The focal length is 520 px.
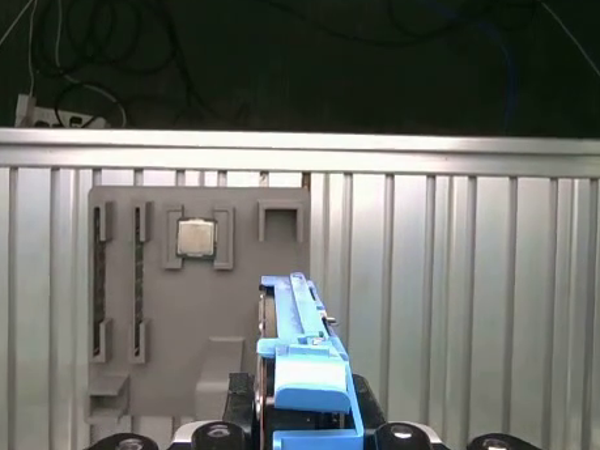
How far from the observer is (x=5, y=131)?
0.47m

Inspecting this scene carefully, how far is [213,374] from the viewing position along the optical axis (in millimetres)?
374

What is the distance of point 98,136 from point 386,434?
43.4 centimetres

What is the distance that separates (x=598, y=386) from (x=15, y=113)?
52.46 inches

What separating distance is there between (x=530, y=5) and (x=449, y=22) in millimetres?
216

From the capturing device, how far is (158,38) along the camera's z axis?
1272 mm

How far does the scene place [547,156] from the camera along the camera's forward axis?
503mm

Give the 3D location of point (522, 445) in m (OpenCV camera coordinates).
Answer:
(0.044, 0.044, 0.108)

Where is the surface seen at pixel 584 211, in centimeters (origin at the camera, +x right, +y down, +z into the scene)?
(27.4, -1.4, 51.2)

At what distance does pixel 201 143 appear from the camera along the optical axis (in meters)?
0.48

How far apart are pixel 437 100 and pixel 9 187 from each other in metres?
1.11

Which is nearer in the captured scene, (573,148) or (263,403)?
(263,403)

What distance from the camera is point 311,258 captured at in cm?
49.5

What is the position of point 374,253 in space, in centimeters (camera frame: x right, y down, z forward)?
(7.0, 2.6, 49.9)

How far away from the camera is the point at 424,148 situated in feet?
1.62

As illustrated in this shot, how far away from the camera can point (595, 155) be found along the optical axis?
50.8cm

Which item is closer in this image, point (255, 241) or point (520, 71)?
point (255, 241)

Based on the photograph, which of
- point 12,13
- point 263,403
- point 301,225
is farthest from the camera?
point 12,13

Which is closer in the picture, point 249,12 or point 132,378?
point 132,378

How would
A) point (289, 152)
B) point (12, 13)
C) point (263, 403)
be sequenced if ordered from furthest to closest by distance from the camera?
point (12, 13), point (289, 152), point (263, 403)

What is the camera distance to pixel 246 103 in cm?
129.9

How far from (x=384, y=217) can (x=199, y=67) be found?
3.087 feet

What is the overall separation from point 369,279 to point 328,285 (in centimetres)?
3.9
